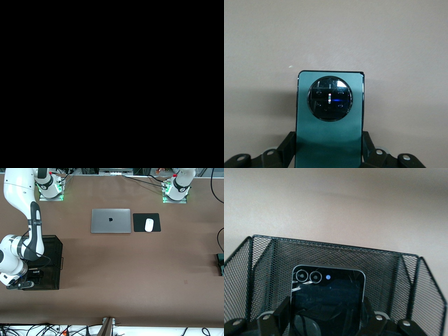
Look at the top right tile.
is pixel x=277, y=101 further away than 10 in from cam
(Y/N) N
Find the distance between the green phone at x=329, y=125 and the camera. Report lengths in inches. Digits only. 5.3
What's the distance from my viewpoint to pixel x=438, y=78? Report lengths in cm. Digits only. 19.1
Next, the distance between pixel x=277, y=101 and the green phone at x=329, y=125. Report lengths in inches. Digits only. 3.1
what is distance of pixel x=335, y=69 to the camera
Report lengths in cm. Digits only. 17.7
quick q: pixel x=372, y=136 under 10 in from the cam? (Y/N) Y
